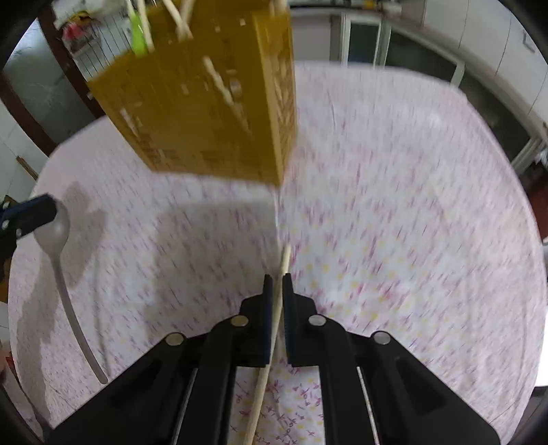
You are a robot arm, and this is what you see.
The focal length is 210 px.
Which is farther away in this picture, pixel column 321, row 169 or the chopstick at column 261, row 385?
The farther one is pixel column 321, row 169.
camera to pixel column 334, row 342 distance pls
Approximately 7cm.
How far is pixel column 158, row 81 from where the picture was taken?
That's 9cm.
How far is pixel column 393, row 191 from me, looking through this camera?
Close to 17cm.
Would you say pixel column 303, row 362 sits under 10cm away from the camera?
Yes
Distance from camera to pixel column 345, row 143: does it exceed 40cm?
No
